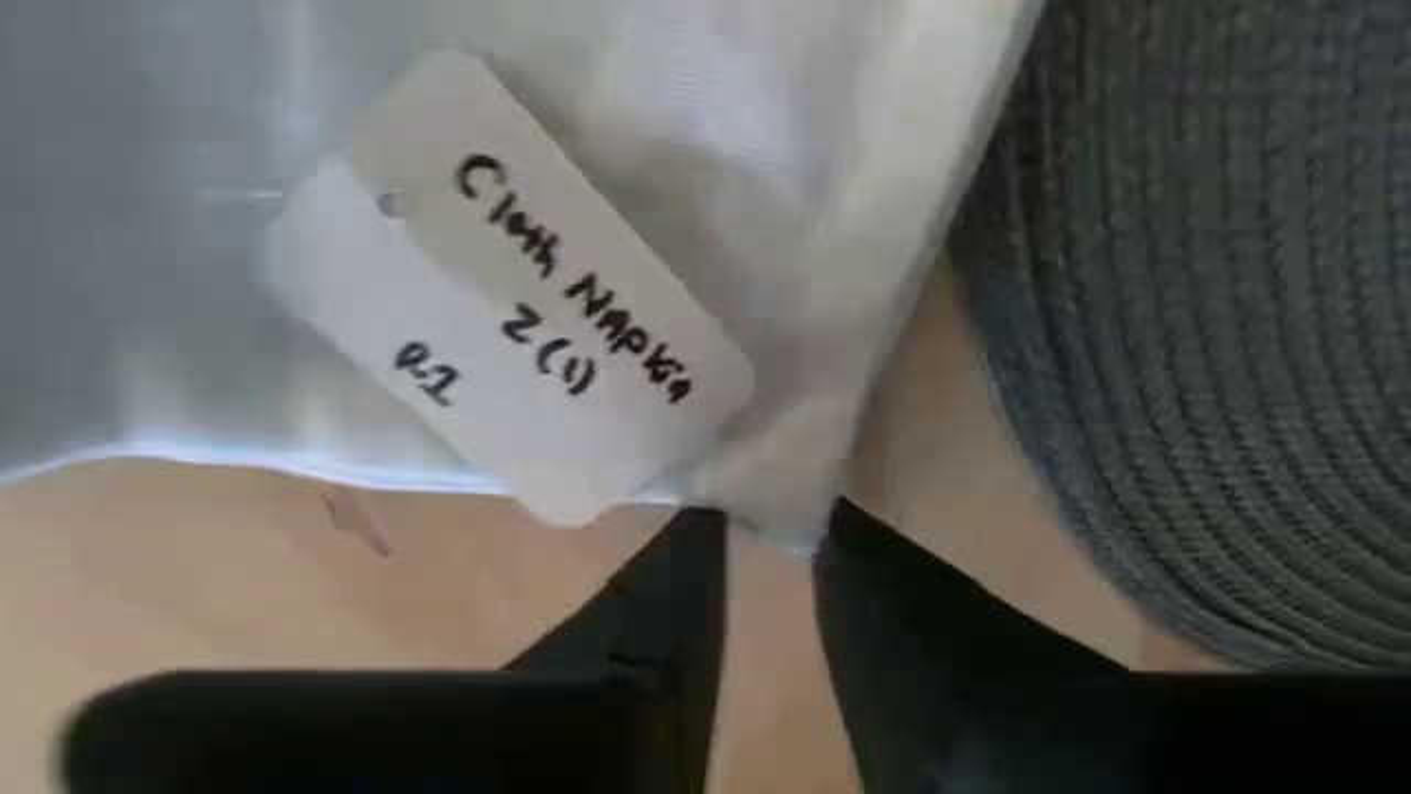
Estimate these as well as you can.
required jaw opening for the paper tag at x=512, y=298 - 4 cm
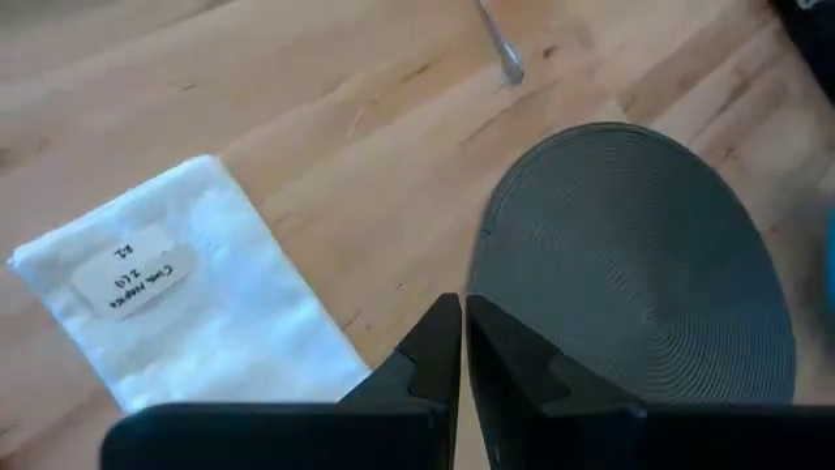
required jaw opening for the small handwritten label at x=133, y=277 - 4 cm
